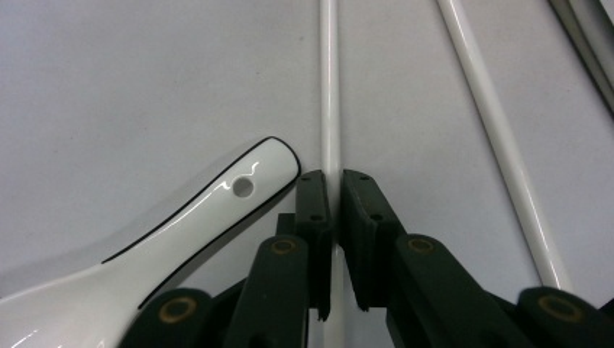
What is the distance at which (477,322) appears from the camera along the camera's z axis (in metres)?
0.05

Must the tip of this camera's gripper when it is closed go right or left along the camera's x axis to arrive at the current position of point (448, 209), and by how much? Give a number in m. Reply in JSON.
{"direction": "right", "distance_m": 0.041}

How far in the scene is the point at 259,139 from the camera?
0.355ft

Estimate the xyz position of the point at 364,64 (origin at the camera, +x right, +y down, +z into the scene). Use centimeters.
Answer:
(2.0, -3.8, 10.8)

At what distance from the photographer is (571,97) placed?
0.11 m

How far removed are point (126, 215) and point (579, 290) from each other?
165 millimetres

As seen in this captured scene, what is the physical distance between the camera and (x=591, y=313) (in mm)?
52

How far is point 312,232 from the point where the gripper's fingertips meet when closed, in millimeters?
43

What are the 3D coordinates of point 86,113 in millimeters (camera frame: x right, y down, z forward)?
(-75, -21, 106)

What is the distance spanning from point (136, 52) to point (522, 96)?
5.29 inches

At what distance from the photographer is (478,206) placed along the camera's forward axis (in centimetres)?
11.2

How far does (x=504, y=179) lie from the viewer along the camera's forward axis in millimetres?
112

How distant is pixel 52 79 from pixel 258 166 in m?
0.08

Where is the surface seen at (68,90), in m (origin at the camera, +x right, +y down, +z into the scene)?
(-0.080, -0.028, 0.105)

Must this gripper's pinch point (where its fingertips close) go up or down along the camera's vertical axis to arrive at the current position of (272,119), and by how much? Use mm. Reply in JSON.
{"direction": "up", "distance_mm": 26}

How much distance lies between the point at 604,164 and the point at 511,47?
54 mm

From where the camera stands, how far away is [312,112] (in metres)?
0.11

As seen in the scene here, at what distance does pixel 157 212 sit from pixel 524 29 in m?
0.14

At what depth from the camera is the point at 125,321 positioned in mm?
84

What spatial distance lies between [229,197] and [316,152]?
0.108ft

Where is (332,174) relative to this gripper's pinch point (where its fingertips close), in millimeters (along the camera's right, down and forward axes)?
(-1, -7, -11)

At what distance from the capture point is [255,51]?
0.350 feet
